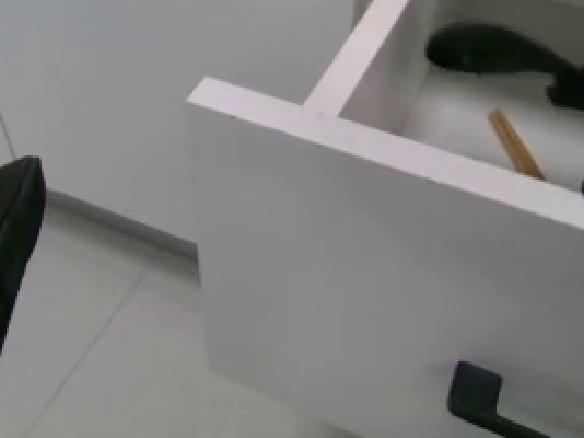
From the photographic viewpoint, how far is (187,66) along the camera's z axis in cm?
58.8

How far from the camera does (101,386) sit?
0.735 meters

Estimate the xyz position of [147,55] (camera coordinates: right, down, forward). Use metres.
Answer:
(-0.122, -0.137, 0.598)

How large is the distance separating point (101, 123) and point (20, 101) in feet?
0.321

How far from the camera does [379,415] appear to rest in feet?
1.278

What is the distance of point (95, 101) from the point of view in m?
0.661

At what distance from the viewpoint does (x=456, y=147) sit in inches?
20.50

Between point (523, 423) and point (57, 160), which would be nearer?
point (523, 423)

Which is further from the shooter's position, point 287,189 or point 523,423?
point 523,423

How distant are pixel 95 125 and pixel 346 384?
0.415m

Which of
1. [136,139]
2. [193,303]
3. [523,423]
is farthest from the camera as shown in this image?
[193,303]

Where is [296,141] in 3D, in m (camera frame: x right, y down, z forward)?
(0.001, -0.030, 0.273)

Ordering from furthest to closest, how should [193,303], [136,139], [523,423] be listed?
[193,303] > [136,139] > [523,423]

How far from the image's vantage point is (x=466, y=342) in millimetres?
317

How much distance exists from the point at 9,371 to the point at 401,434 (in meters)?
0.504

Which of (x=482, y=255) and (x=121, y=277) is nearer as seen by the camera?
(x=482, y=255)

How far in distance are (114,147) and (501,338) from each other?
0.484 metres

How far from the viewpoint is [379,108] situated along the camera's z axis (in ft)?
1.410

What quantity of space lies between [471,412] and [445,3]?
0.321 meters

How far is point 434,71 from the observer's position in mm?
568

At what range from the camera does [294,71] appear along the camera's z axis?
0.548m

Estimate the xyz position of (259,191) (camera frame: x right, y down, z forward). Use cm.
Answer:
(-1.4, -1.2, 30.4)

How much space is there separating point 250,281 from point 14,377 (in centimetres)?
49.4
